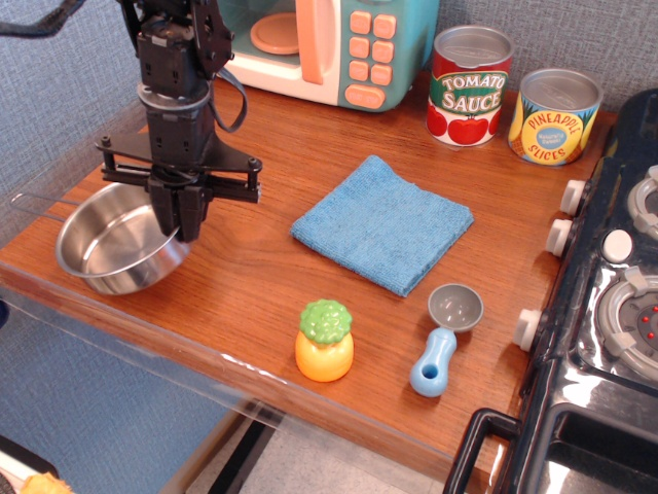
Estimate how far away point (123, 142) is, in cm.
39.0
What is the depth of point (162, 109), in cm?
34.5
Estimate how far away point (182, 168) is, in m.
0.381
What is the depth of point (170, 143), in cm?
37.1
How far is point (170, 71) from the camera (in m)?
0.338
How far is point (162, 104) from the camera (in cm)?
34.4
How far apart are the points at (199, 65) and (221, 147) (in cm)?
6.5
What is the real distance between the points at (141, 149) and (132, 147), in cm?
0.6
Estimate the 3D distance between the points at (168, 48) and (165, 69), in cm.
1.3
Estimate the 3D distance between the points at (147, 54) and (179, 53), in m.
0.020
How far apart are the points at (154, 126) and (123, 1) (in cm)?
7.1
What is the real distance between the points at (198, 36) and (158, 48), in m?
0.026
